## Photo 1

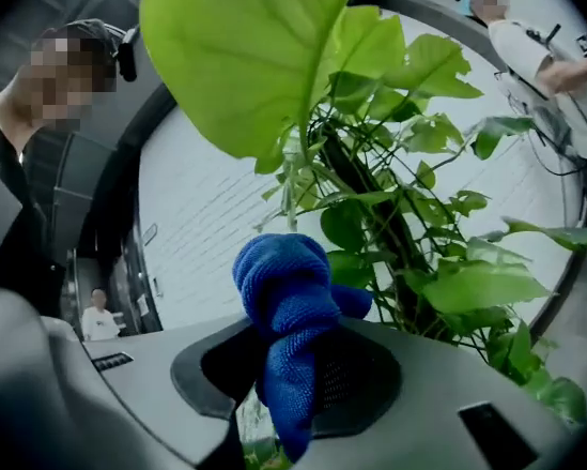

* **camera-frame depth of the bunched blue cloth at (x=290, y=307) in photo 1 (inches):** 2.8
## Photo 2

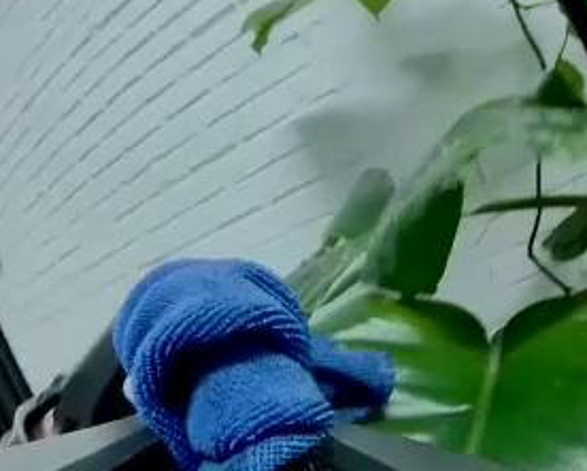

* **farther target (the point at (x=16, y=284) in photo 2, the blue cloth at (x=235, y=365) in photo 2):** point at (x=16, y=284) in photo 2
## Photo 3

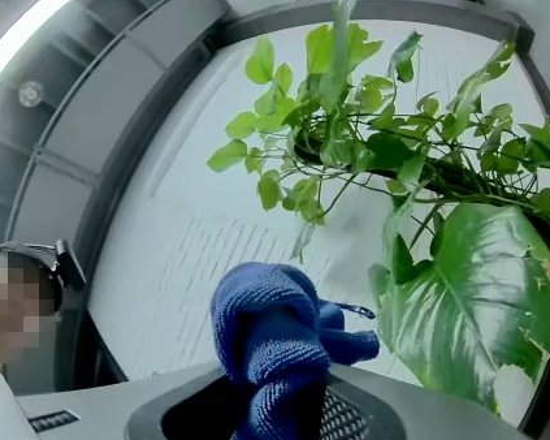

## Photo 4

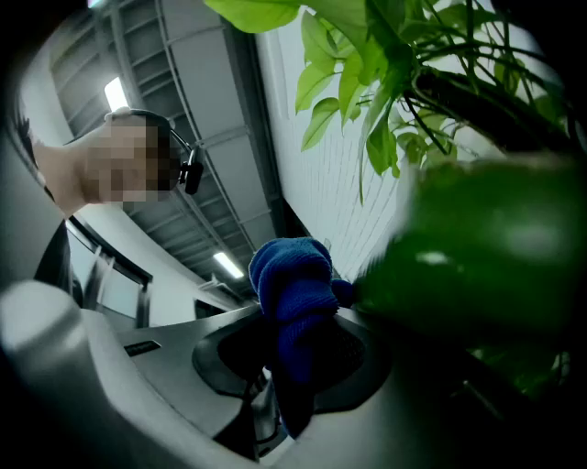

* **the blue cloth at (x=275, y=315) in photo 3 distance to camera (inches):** 3.1
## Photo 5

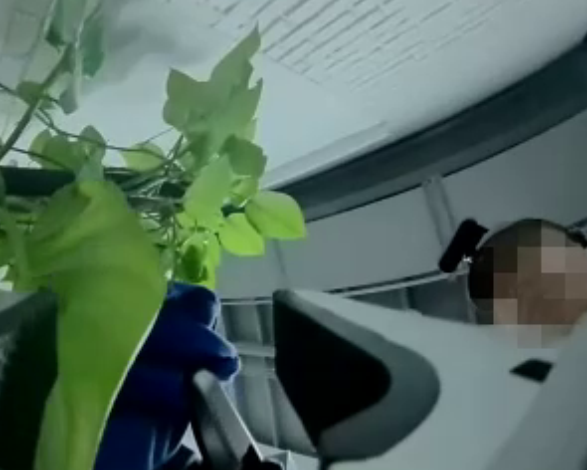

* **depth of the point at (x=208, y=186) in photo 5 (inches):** 19.4
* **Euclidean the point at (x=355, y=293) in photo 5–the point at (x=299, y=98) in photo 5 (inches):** 66.7
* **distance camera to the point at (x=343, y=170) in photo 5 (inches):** 107.5
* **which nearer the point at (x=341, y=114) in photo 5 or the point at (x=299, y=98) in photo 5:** point at (x=299, y=98) in photo 5
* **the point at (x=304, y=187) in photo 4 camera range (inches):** 62.3
